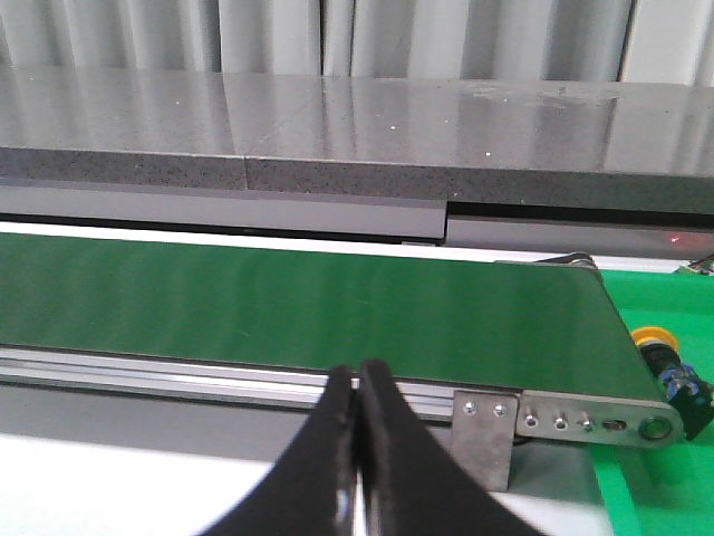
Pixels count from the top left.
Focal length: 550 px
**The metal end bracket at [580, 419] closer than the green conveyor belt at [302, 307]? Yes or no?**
Yes

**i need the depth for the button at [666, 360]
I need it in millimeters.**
The camera is separated from the button at [666, 360] by 371 mm.

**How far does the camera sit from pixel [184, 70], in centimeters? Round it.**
From the viewpoint of this photo, pixel [184, 70] is 120 cm away.

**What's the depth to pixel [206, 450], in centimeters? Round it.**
The estimated depth of pixel [206, 450] from the camera is 35 cm.

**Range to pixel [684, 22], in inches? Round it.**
Pixel [684, 22] appears at a camera distance of 41 in.

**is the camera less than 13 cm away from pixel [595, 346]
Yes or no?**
No

